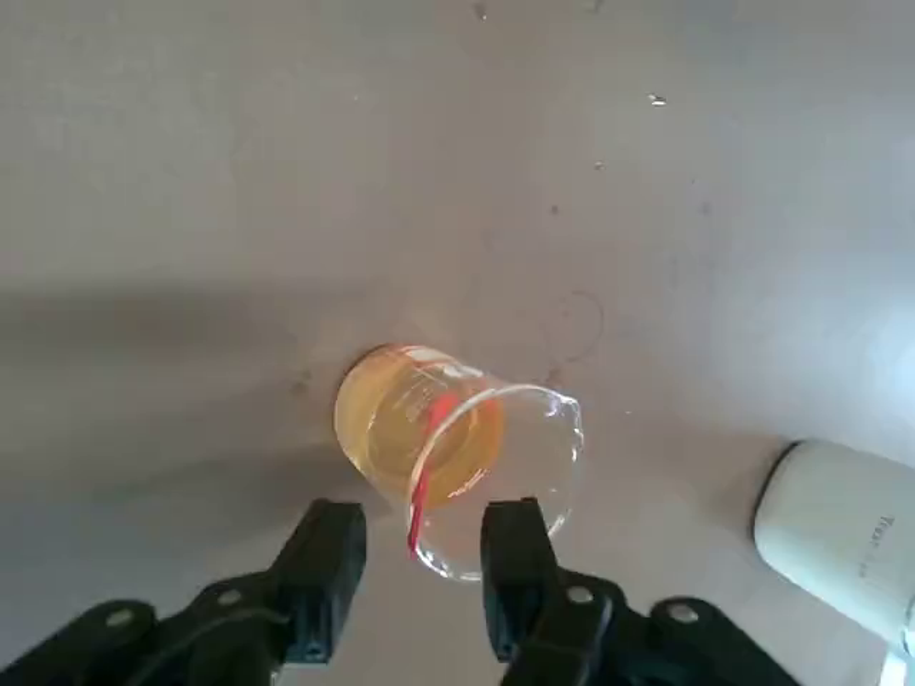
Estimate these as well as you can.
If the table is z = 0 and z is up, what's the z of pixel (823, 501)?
1.9 in.
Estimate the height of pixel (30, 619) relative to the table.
0.0 in.
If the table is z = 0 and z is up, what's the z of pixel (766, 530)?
0.6 in.
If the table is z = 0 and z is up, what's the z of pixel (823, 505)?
2.0 in.
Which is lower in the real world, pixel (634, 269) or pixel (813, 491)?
Pixel (634, 269).
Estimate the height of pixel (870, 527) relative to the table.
3.3 in.
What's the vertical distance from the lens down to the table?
9.8 in.
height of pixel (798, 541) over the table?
1.7 in.
